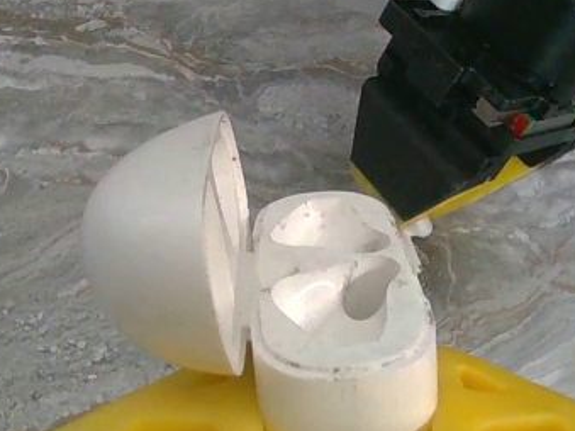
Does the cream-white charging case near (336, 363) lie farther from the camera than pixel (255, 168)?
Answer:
no
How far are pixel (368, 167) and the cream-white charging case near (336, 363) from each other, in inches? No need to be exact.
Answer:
~7 inches
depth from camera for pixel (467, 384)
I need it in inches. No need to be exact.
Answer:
I'd say 3 inches.
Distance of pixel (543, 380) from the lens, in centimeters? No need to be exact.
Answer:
Roughly 28 centimeters.
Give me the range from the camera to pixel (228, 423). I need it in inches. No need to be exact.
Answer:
Maybe 3 inches.
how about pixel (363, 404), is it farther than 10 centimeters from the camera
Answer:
no
